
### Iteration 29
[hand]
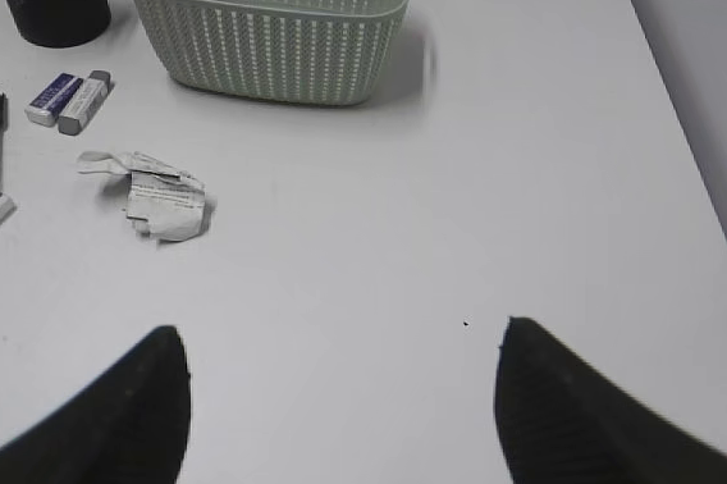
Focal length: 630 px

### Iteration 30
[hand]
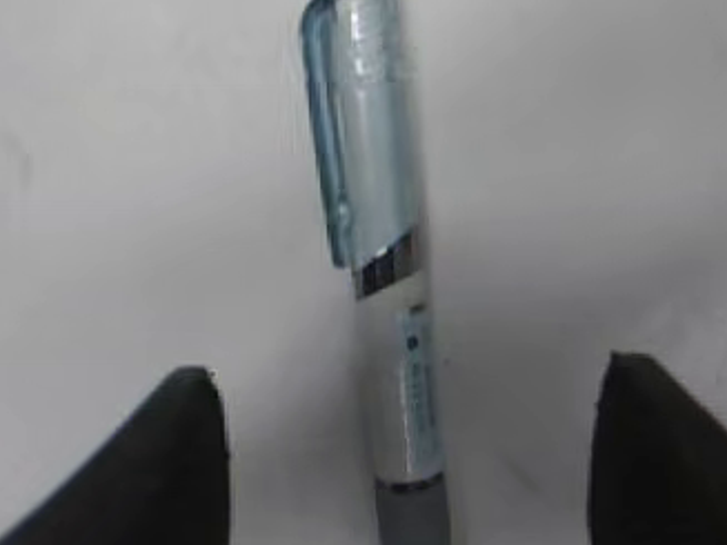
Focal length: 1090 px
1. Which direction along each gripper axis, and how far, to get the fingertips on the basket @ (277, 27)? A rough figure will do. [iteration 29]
left 0.04m, up 0.03m and forward 0.36m

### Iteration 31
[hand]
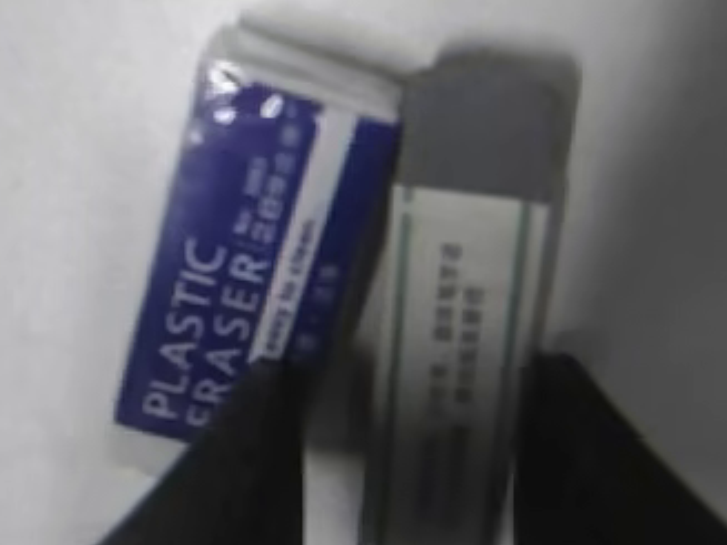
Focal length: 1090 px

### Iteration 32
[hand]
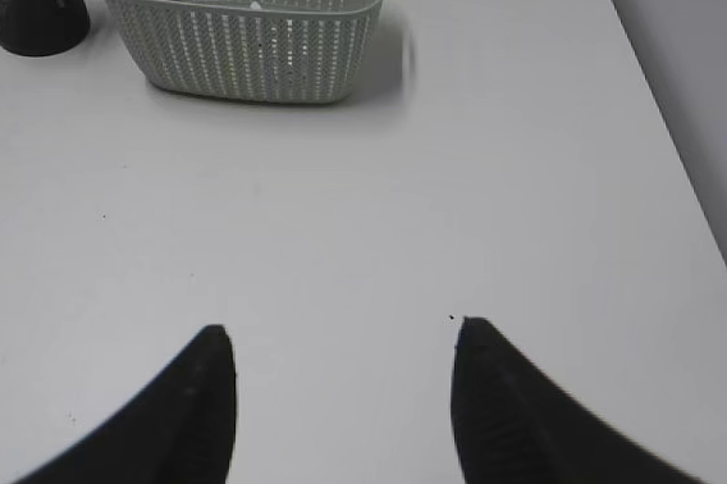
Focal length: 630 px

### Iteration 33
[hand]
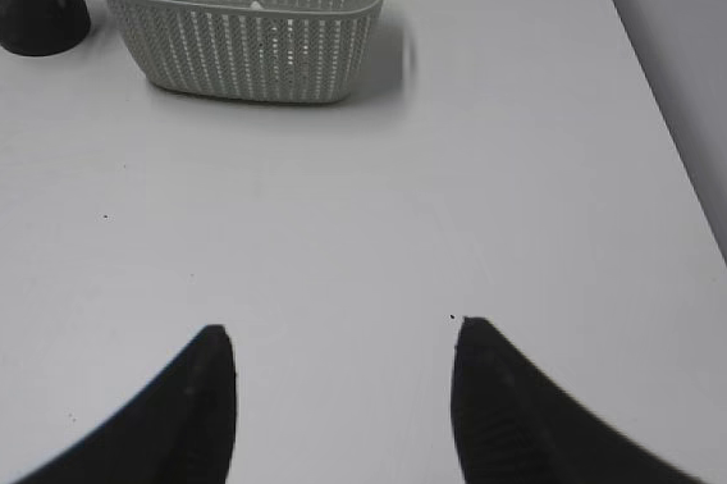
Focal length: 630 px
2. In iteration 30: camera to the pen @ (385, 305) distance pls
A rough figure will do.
0.16m
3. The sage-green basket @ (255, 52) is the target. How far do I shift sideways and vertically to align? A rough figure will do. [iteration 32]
left 0.06m and up 0.01m
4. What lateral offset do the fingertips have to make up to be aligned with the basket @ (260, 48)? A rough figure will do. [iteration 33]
left 0.05m
